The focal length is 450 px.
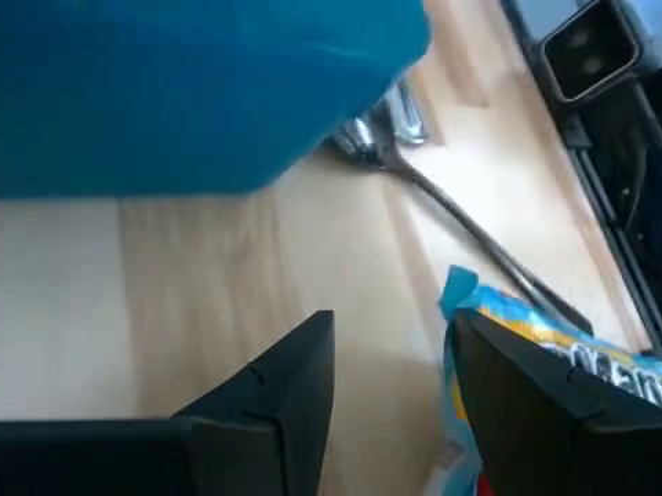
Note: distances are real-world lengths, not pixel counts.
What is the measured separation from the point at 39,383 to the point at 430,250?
125 millimetres

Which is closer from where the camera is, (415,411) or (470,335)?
(470,335)

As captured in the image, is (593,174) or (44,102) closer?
(44,102)

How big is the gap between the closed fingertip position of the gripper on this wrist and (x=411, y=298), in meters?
0.05

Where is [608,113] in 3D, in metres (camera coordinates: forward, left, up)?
(0.233, -0.152, 0.074)

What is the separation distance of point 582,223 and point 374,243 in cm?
13.7

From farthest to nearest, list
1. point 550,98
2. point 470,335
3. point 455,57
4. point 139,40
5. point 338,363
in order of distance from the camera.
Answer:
point 550,98
point 455,57
point 338,363
point 470,335
point 139,40

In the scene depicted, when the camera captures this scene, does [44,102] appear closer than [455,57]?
Yes

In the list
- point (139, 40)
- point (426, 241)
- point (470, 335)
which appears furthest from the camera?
point (426, 241)

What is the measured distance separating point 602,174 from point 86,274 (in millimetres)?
265

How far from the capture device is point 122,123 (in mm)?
88

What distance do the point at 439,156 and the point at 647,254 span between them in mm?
506

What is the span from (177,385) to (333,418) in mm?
43

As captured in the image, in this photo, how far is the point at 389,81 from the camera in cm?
9.5

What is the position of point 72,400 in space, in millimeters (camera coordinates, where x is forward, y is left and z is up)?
(100, 56, -33)

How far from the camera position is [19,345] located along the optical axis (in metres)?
0.10

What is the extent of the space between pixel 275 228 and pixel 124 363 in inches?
2.21

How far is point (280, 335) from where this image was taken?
12.7cm

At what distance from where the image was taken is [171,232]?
0.409 feet

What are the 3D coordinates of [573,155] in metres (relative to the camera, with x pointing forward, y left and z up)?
(0.249, -0.140, 0.054)

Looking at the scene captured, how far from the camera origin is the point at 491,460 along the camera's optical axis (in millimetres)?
83

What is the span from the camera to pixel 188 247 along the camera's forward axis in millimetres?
125

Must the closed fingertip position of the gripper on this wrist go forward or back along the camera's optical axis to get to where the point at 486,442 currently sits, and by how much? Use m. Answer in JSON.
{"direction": "back", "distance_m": 0.023}

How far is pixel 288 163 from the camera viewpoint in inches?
4.93

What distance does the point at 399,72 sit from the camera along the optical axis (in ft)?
0.30

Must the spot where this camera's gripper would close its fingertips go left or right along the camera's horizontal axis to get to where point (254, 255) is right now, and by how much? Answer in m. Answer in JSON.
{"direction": "left", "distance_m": 0.040}

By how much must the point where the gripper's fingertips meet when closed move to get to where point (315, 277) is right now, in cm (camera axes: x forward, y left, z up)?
(3.1, 2.2, 1.1)
